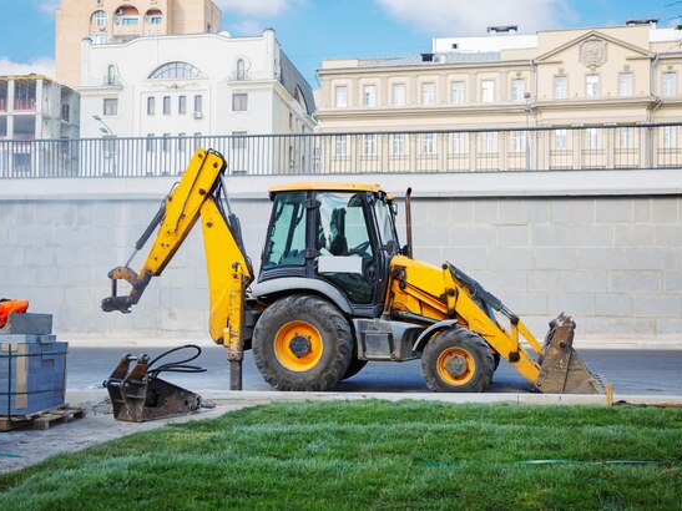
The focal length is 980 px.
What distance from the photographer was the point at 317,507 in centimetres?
586

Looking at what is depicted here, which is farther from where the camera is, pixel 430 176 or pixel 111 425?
pixel 430 176

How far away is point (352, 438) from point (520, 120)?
7374cm

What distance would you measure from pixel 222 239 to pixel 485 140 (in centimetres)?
1210

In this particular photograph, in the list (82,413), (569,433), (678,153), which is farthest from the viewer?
(678,153)

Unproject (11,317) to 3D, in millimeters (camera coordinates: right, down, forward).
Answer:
(-3358, 630, 9989)

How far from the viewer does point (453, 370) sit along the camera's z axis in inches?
476

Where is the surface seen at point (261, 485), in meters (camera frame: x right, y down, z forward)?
(-0.53, 1.52, 6.46)

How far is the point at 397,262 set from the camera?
502 inches

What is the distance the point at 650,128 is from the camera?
75.5ft

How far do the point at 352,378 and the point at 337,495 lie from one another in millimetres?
8450

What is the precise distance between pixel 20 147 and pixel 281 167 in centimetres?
705

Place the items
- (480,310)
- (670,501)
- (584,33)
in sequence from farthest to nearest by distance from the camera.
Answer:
(584,33), (480,310), (670,501)

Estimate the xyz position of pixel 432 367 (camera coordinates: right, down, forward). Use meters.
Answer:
(1.12, 1.38, 12.08)

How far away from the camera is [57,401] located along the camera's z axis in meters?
10.5

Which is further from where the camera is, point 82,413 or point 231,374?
point 231,374

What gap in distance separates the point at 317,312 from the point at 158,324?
1228 cm

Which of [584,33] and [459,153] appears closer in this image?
[459,153]

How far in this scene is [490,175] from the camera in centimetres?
2309

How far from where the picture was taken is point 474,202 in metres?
23.1

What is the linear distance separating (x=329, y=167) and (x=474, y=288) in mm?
12543

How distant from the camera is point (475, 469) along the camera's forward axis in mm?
6894

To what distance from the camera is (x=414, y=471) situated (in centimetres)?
686
